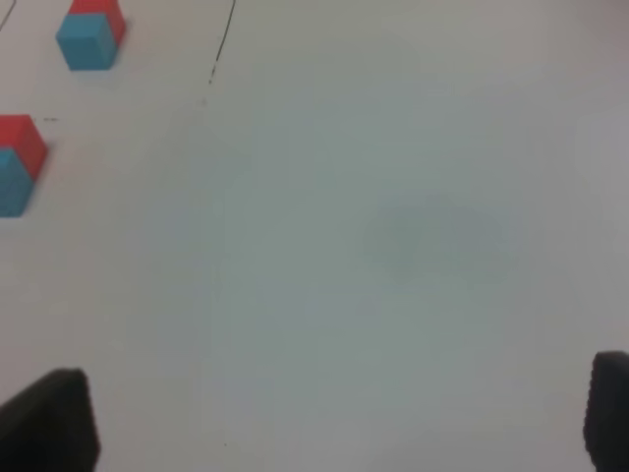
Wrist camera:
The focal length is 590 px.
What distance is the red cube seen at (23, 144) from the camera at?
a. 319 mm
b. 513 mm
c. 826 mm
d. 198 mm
b. 513 mm

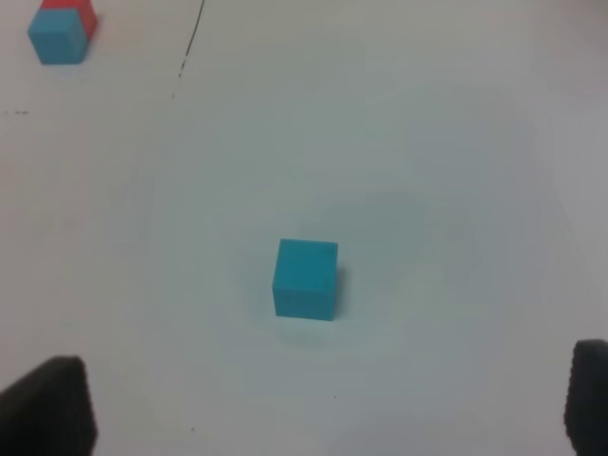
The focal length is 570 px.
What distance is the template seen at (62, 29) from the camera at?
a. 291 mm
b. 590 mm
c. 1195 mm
b. 590 mm

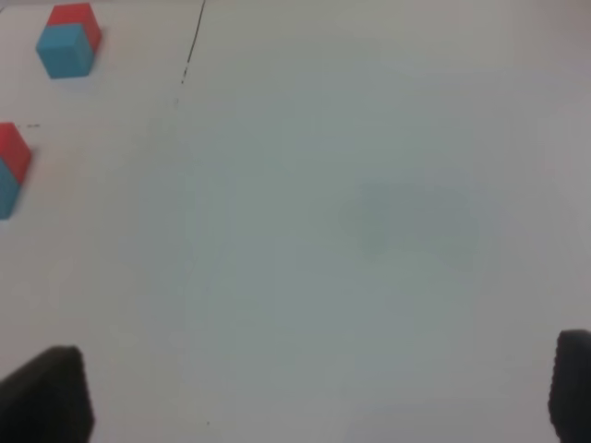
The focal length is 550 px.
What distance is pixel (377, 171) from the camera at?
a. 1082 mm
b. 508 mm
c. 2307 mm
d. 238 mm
b. 508 mm

